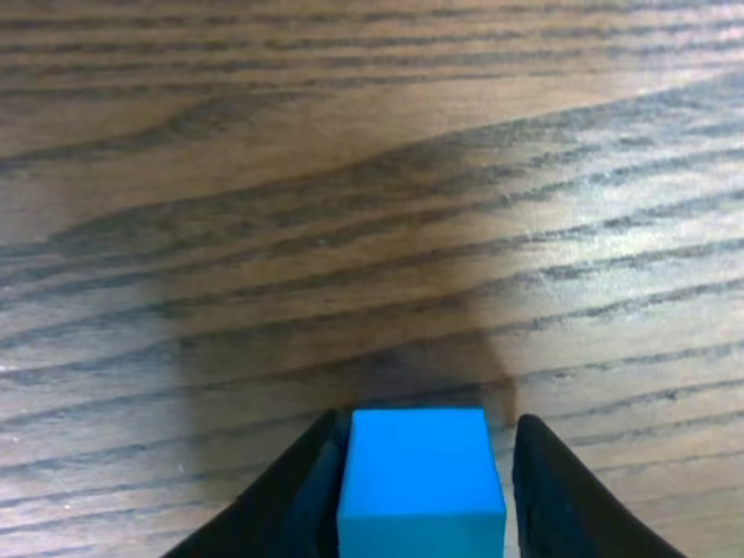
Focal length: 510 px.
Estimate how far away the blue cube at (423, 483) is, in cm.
7.5
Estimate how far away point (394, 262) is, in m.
0.087
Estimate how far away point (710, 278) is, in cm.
9.1
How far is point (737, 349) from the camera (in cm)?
9.7
